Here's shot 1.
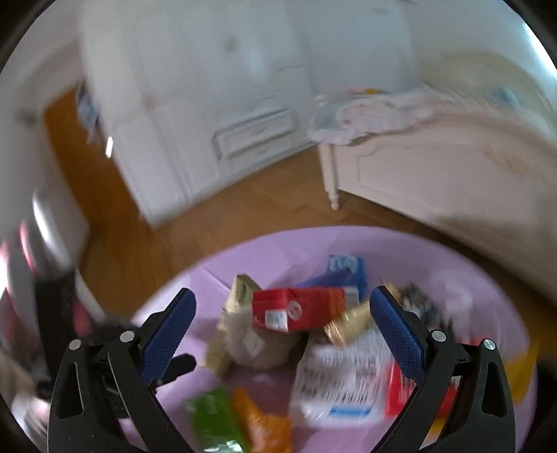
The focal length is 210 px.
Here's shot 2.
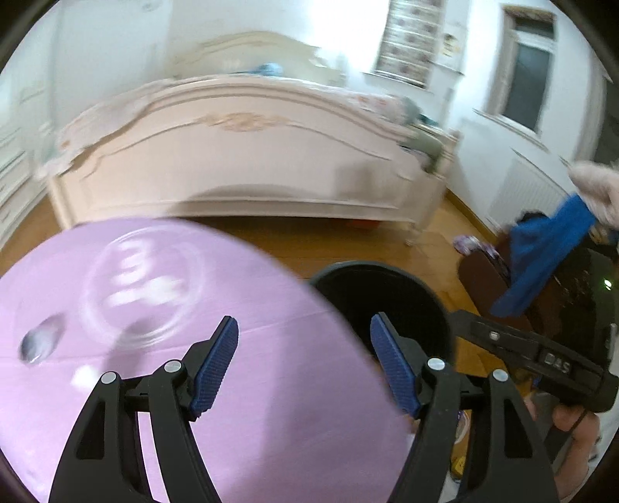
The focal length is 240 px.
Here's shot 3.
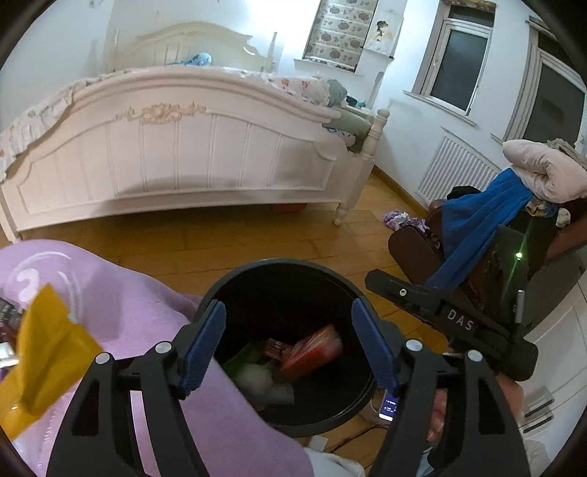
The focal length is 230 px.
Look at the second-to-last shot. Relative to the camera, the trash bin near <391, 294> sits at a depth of four hundred fifty-nine millimetres.
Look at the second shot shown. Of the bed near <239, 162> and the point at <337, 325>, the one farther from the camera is the bed near <239, 162>.
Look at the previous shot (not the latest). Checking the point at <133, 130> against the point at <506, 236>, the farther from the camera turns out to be the point at <506, 236>.
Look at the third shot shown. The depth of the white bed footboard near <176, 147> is six hundred eighty-six millimetres.
